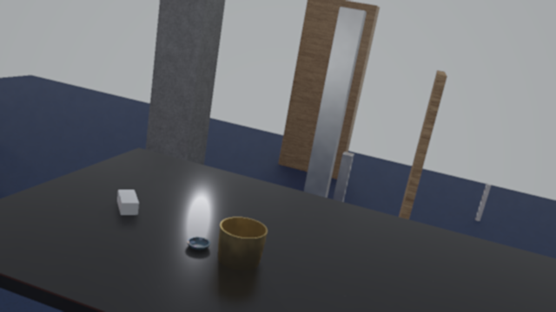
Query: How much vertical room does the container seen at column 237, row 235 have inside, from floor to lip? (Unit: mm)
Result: About 73mm.
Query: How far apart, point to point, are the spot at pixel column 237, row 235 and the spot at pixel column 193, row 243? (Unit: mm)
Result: About 98mm.
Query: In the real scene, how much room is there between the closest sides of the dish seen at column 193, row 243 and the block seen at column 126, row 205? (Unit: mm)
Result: About 169mm.
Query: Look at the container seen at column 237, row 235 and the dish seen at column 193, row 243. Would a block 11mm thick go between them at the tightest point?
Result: Yes.
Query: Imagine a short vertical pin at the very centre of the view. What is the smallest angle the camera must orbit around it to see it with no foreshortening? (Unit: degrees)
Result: About 16°.
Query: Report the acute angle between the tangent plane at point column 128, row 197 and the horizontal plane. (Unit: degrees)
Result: About 0°.
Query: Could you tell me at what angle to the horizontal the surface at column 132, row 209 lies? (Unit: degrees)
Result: About 90°.
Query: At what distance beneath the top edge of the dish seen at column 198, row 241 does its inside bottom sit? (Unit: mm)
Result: About 8mm.
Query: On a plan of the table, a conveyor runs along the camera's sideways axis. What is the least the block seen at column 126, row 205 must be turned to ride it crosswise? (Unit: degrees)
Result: About 26°.
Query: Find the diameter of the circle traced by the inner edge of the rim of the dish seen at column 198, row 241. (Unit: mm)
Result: About 43mm.
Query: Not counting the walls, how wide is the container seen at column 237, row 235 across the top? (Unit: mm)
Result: About 95mm.
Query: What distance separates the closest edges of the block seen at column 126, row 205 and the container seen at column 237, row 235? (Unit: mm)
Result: About 240mm.
